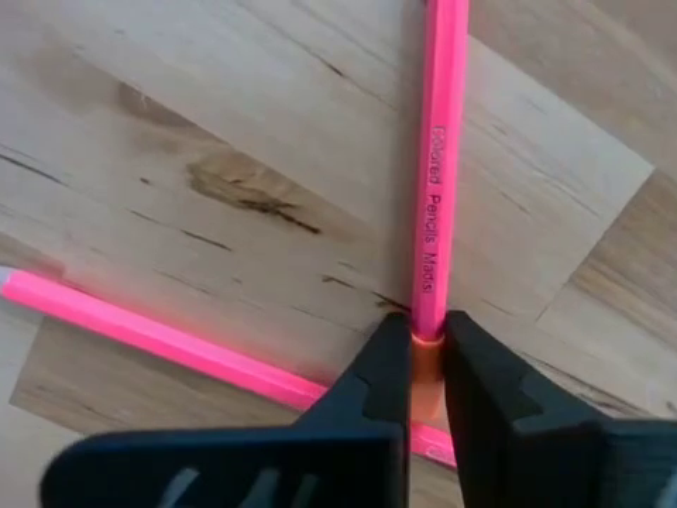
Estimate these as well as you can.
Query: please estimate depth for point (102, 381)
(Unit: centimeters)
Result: 11 centimeters
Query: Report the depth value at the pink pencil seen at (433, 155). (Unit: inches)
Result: 3 inches
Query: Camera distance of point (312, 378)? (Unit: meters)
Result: 0.11 meters
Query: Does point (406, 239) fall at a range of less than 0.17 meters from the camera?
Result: yes
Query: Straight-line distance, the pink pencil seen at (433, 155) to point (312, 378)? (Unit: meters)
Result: 0.06 meters
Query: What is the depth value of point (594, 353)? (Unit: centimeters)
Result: 10 centimeters
